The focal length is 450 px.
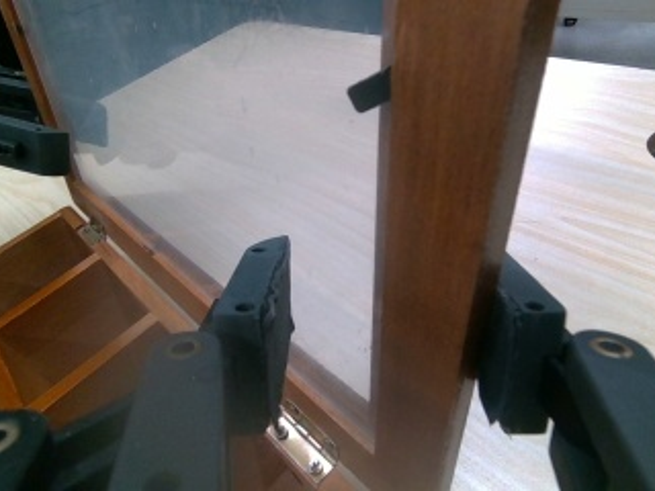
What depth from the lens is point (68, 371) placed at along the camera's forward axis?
0.746 feet

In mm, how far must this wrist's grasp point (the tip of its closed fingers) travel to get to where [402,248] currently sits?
41

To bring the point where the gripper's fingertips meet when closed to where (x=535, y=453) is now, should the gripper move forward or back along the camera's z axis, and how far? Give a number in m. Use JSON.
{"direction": "forward", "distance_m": 0.052}

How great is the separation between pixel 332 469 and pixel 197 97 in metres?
0.098

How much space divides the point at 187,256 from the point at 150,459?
0.132 m

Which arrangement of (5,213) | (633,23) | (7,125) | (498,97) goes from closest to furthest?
(498,97) → (7,125) → (5,213) → (633,23)

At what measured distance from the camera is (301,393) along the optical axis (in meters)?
0.126

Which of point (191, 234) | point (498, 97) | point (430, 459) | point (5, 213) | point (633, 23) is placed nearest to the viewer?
point (498, 97)

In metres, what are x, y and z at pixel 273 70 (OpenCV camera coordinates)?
(-0.009, -0.031, 0.078)

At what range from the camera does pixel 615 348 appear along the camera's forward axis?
0.065 m

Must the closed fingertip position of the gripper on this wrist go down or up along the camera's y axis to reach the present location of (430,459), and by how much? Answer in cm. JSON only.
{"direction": "down", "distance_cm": 3.5}

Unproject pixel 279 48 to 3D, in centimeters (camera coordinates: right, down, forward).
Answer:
(-0.8, -3.3, 7.5)

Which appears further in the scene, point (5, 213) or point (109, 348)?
point (5, 213)

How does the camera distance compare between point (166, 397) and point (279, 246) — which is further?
point (279, 246)

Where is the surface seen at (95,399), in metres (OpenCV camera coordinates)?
(-0.091, 0.061, 0.175)

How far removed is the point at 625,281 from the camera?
0.677ft

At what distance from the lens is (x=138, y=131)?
0.166 m

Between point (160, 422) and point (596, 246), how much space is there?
0.763 feet

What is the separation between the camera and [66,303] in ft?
0.723

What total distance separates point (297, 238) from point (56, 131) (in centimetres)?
17.7

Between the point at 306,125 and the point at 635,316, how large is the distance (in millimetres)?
189

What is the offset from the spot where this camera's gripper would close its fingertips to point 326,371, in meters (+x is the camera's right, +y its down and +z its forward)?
(-0.010, 0.024, -0.006)

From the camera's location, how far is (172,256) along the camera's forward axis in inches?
7.36

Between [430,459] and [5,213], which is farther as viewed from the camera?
[5,213]

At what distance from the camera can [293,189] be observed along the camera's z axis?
0.087 m

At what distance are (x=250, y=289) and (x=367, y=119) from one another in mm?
35

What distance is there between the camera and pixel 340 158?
7.3 cm
